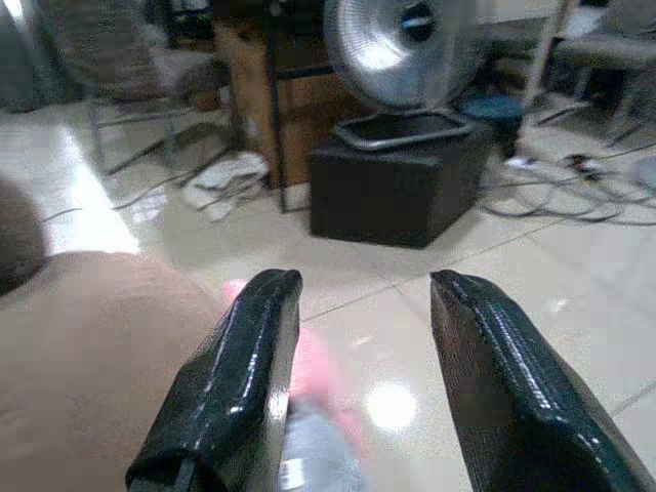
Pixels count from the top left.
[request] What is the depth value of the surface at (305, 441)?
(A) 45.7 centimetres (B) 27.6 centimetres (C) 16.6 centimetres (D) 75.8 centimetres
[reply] A
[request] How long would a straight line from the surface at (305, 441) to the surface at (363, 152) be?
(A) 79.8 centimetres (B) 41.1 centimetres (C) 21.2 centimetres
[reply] A
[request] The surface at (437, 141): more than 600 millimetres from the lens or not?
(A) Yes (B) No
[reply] A
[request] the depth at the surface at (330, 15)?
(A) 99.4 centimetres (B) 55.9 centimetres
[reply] A
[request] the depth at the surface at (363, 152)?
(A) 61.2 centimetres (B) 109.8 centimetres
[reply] B
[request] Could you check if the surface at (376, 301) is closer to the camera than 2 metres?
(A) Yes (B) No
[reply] A
